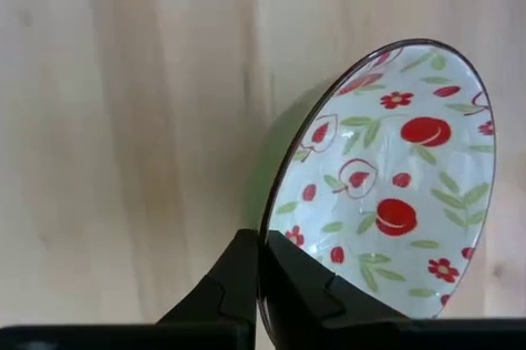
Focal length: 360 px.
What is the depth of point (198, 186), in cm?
16.8
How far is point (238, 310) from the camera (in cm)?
6.1
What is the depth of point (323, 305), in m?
0.063
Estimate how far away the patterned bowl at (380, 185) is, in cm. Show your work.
Physical size ≈ 9.6 cm
Opposite edges: (295, 106), (485, 213)
Size in pixels = √((485 - 295)² + (213 - 106)²) = 218 px
Depth = focal length × physical size / size in pixels = 360 × 9.6 / 218 = 15.9 cm
